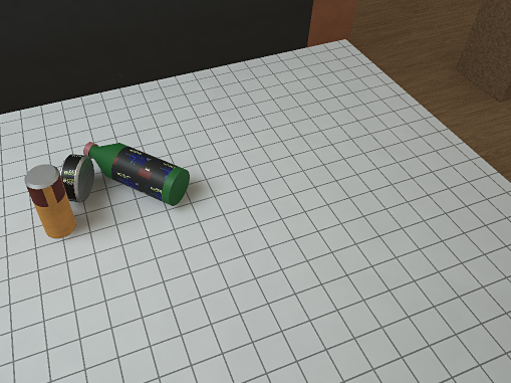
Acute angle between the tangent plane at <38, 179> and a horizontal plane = 1°
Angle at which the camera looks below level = 48°
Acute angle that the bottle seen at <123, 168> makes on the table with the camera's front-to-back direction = 67°
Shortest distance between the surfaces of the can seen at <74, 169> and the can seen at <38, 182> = 1.2 cm
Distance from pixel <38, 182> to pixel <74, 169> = 9.8 cm
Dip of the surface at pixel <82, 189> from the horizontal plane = 90°
